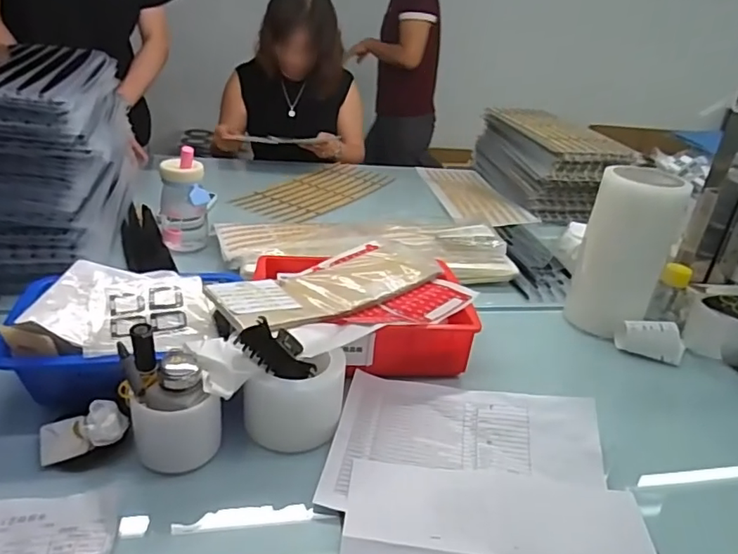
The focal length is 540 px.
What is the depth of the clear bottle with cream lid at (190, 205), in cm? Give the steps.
Edge pixels: (188, 145), (185, 252)
Real size: about 19.2 cm
Size in pixels = sqrt((188 - 185)^2 + (252 - 145)^2) = 107 px
Depth = focal length * real size / size in pixels = 540 * 19.2 / 107 = 96.9 cm
